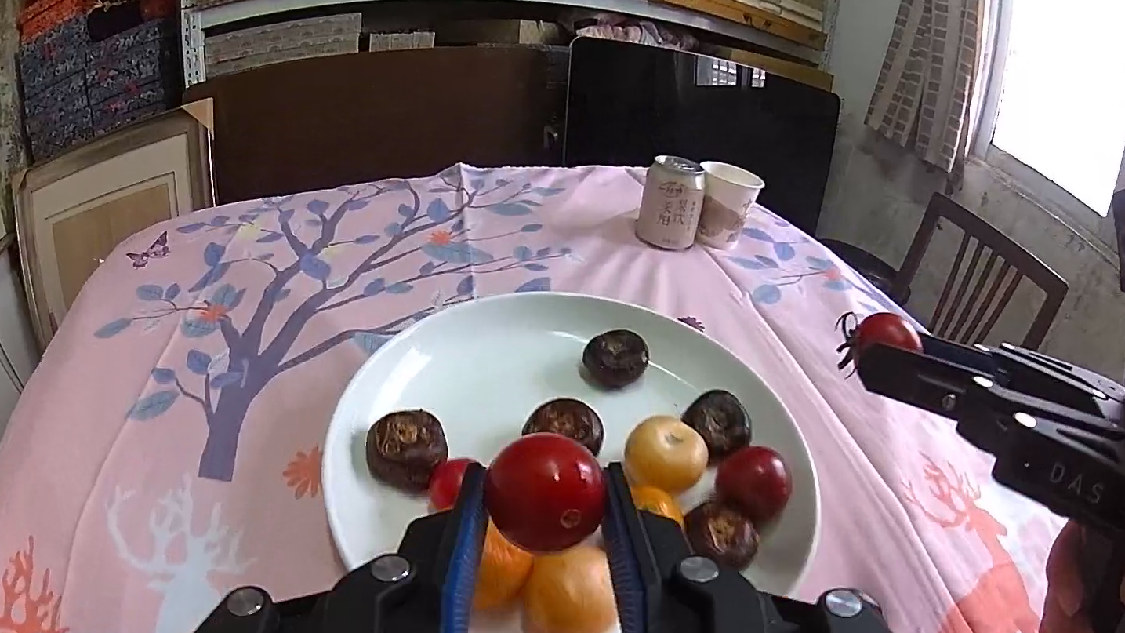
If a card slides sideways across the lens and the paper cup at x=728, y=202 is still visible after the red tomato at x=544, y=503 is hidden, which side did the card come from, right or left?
Left.
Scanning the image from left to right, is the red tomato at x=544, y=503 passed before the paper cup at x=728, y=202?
Yes.
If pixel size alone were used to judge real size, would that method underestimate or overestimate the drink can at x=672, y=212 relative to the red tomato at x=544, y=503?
Underestimate.
